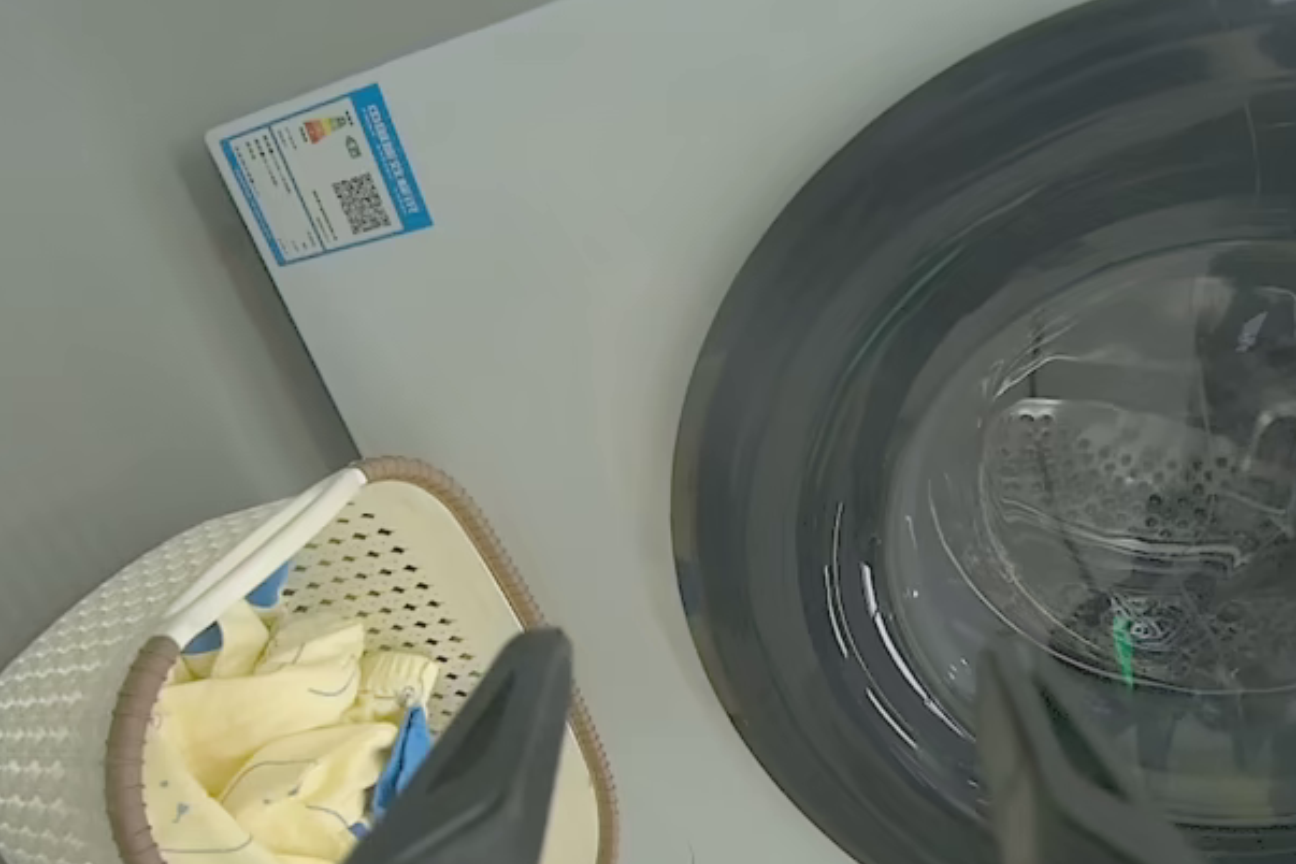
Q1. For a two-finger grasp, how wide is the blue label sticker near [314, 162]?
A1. 6.4 cm

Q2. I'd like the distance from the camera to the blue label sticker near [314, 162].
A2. 49.7 cm

